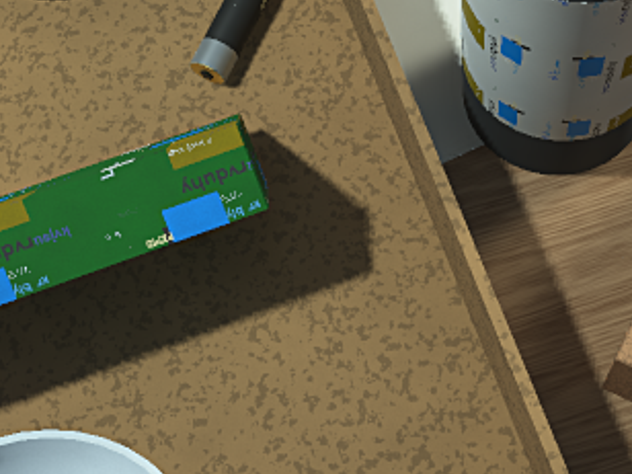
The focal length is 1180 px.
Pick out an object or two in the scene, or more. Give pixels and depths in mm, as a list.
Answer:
- battery (237, 17): 560 mm

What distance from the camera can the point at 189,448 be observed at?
1.686 ft

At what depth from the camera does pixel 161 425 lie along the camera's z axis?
519mm

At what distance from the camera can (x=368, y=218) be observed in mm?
538

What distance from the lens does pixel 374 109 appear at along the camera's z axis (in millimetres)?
555
